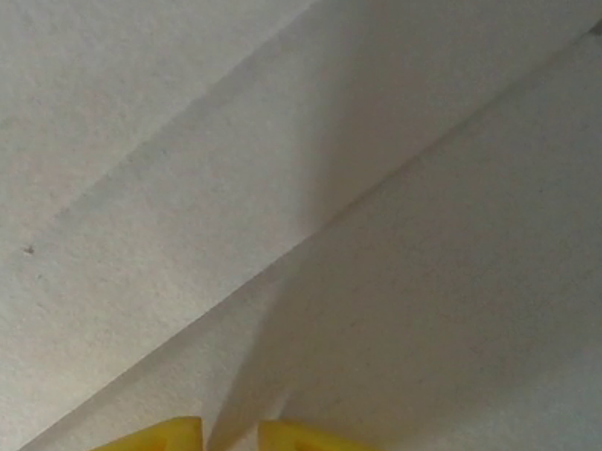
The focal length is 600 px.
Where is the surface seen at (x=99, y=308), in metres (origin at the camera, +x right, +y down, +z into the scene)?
(-0.033, 0.013, 0.094)

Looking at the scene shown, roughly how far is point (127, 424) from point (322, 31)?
6.9 centimetres

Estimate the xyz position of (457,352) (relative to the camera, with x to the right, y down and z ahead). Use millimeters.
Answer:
(23, 19, 91)

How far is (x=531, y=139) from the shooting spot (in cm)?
8.6

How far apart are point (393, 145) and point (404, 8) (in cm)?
1.9

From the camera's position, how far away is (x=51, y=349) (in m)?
0.096

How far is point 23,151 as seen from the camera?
9.3cm

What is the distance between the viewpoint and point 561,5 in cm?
8.4

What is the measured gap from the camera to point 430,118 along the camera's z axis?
0.285ft

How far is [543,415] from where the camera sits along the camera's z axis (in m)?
0.091

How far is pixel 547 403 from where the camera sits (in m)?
0.091

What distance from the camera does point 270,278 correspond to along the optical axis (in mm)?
92

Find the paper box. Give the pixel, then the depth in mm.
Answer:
(246, 291), 92 mm

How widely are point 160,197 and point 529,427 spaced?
64 mm

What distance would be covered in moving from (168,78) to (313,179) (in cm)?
2.7
